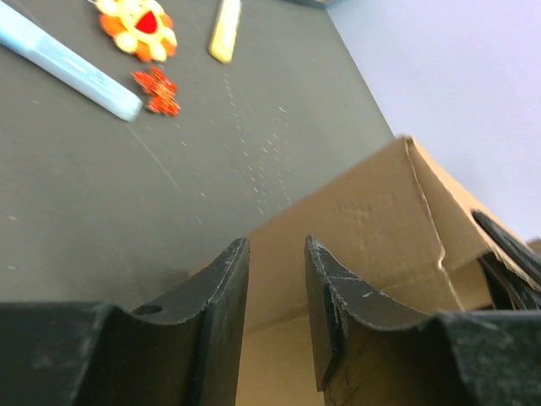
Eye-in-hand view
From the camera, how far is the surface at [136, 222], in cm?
23.7 cm or so.
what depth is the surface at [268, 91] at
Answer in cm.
Looks like 41.4 cm.
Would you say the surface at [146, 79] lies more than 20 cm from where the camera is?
Yes.
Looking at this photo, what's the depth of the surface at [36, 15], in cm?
About 24.0 cm.
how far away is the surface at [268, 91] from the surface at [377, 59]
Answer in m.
It's about 0.388 m.
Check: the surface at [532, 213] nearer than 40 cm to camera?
No.
